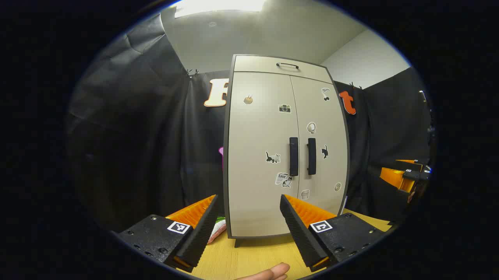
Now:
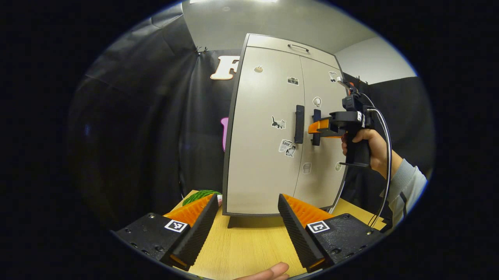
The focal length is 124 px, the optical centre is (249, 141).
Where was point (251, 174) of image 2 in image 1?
[251, 205]
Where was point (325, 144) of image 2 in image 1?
[322, 169]
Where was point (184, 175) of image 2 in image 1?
[189, 201]
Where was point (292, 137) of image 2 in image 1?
[287, 170]
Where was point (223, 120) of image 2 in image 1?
[220, 150]
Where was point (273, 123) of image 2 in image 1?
[268, 158]
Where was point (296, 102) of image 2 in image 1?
[289, 133]
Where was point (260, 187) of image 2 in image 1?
[261, 216]
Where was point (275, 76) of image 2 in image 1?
[265, 105]
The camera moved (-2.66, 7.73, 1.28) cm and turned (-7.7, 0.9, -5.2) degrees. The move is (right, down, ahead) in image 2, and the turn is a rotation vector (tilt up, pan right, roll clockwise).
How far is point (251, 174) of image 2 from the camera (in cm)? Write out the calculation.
Match in image 1: (251, 205)
Lens distortion: too large to triangulate
Depth by eye ~ 39.0 cm
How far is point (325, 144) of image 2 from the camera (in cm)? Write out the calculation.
Match in image 1: (322, 169)
Lens distortion: too large to triangulate
Depth by eye ~ 40.4 cm
